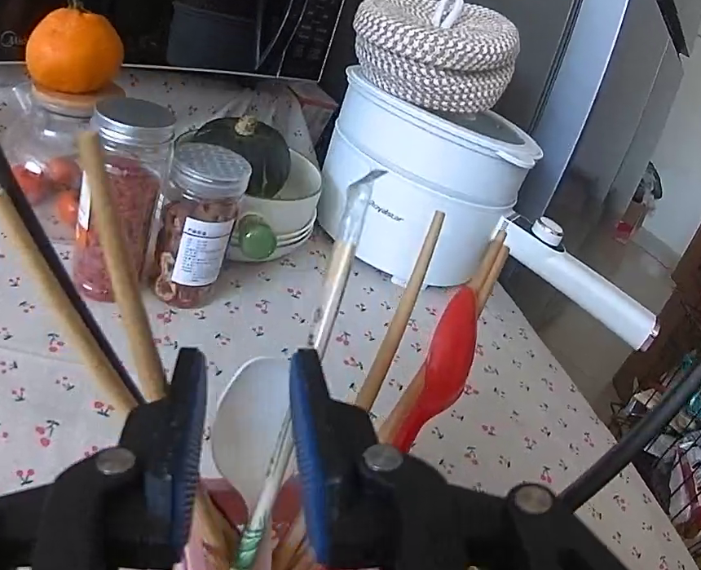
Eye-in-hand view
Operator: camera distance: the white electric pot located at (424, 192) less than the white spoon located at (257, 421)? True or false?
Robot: false
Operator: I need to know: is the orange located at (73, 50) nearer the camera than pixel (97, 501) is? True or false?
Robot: false
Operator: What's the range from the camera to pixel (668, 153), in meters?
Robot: I'd say 2.337 meters.
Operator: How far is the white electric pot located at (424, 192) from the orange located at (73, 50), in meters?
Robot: approx 0.334 meters
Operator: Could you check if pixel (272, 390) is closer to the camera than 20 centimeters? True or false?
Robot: true
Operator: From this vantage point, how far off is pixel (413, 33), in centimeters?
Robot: I'd estimate 38.9 centimeters.
